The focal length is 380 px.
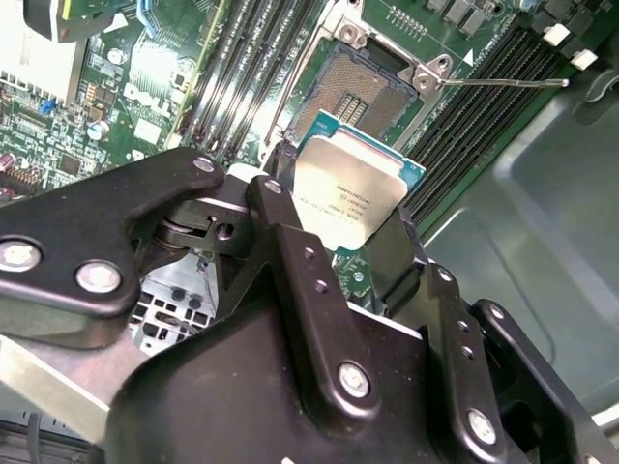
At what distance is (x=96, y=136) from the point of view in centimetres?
22.2

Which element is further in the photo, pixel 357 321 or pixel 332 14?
pixel 332 14

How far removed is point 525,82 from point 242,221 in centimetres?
17.6

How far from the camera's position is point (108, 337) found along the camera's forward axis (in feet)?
0.201

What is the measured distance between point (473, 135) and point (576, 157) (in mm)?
52

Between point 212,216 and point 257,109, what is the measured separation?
0.410 ft

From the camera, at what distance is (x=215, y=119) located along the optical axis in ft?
0.698

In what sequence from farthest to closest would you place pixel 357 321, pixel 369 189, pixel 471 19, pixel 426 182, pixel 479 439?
pixel 426 182
pixel 471 19
pixel 369 189
pixel 357 321
pixel 479 439

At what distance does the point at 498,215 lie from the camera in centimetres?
21.1

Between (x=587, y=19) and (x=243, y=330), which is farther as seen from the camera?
(x=587, y=19)

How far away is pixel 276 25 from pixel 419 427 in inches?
7.24

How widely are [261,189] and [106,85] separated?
154 mm

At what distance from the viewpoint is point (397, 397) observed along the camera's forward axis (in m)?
0.074

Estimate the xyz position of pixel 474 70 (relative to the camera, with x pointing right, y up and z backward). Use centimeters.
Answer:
(8.7, 8.4, -19.9)

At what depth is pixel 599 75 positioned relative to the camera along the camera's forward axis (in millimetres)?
186

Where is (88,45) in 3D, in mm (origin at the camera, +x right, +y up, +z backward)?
(-113, 95, -195)

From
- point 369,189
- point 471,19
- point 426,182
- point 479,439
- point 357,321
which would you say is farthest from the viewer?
point 426,182

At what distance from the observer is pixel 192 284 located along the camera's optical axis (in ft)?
1.029

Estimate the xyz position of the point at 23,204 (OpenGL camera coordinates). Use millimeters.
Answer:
(-49, 4, -65)

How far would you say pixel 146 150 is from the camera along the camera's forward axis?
229 millimetres

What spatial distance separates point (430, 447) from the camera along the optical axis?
0.068 m

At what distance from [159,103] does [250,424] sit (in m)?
0.200

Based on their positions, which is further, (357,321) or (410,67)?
(410,67)
